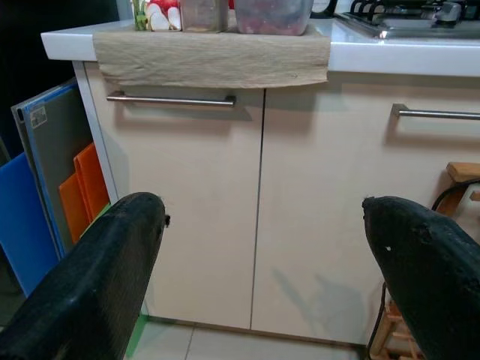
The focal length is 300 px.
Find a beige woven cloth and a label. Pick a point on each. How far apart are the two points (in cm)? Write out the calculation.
Beige woven cloth: at (227, 60), depth ~ 39.6 cm
Label: at (39, 114), depth ~ 43.2 cm
Offset in the image plane ~ 27.6 cm
Depth offset = 43.2 - 39.6 = 3.6 cm
Distance = sqrt(offset in the image plane**2 + depth offset**2) = sqrt(27.6**2 + 3.6**2) = 27.8 cm
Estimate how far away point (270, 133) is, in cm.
46.7
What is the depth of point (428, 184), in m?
0.471
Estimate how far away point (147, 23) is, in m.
0.435
